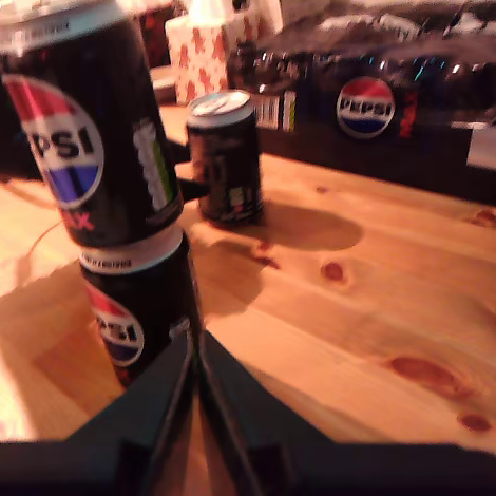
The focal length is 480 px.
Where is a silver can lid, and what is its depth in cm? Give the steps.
Position in the image: (224, 108)
Opposite edges: (189, 115), (249, 103)
Apparent span = √((249 - 189)² + (115 - 103)²) = 61 px
Real span ≈ 5.2 cm
Depth = focal length × real span / apparent span = 480 × 5.2 / 61 = 40.9 cm
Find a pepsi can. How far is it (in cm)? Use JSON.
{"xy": [71, 57], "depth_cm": 19.0}
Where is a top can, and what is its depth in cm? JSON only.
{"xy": [43, 25], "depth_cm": 18.6}
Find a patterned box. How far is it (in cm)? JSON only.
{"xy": [199, 48], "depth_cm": 71.2}
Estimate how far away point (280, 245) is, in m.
0.425
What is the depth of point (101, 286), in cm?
25.9
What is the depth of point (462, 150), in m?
0.413
